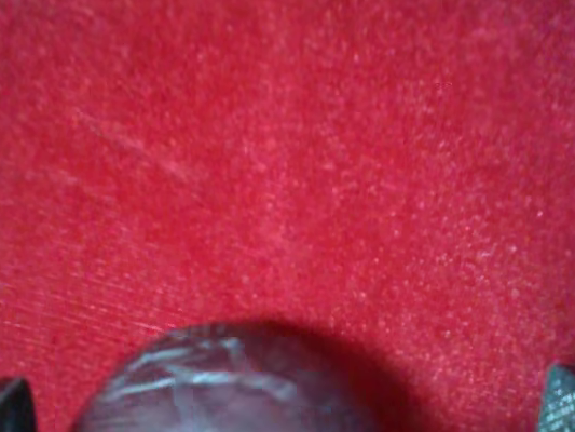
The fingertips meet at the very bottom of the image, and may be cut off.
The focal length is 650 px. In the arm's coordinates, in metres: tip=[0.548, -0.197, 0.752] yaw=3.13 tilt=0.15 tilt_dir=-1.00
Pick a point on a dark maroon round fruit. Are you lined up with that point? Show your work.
Dark maroon round fruit: pixel (227, 417)
Spot straight below the gripper: (285, 421)
Offset right in the image ≈ -0.009 m
Offset up in the image ≈ 0.007 m
Image right, in the arm's axes = (cos(yaw), sin(yaw)) = (cos(3.13), sin(3.13)) = (-1.000, 0.012)
Image up, in the arm's axes = (-sin(yaw), cos(yaw)) = (-0.012, -1.000)
Move = offset right × image right + offset up × image up = -0.009 × (-1.000, 0.012) + 0.007 × (-0.012, -1.000) = (0.009, -0.007) m
New position = tip + move = (0.548, -0.197) + (0.009, -0.007) = (0.557, -0.204) m
Length of the move = √(0.009² + (-0.007)²) = 0.011 m
Lined up (within 0.02 m)? 0.011 < 0.02, so yes
